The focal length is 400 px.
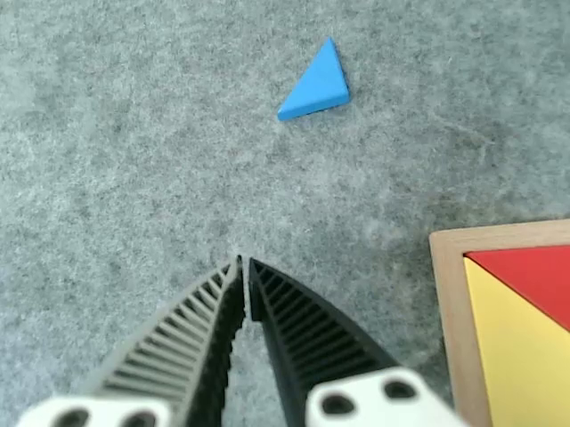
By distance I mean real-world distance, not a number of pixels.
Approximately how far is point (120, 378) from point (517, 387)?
0.129 m

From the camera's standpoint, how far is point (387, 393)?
0.074 meters

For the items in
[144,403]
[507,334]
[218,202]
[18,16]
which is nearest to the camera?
[144,403]

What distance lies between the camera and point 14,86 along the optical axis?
0.219 metres

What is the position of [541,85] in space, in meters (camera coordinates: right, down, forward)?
(0.105, -0.053, 0.164)

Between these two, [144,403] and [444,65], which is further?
[444,65]

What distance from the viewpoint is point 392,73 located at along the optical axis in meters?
0.178

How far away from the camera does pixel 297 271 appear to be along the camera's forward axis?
167 millimetres

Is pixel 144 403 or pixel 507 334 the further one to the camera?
pixel 507 334

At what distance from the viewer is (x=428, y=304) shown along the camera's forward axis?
0.509ft

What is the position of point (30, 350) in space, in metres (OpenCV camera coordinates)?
(-0.115, 0.061, 0.183)

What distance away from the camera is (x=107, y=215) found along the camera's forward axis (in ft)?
0.626

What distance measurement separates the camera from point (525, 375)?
0.452ft

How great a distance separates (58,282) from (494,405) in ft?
0.613

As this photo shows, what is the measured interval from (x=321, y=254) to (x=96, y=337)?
0.106 m

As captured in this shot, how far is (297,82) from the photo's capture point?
0.616 ft

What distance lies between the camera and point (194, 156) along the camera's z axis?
0.189 meters

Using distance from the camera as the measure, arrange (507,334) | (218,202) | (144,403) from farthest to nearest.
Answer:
1. (218,202)
2. (507,334)
3. (144,403)

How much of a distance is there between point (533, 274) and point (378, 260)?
0.177ft

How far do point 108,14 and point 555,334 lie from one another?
25.3 centimetres

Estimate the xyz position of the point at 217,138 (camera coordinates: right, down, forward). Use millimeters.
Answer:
(-31, -36, 189)

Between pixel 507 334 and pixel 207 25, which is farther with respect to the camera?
pixel 207 25

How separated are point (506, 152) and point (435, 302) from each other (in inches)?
2.60
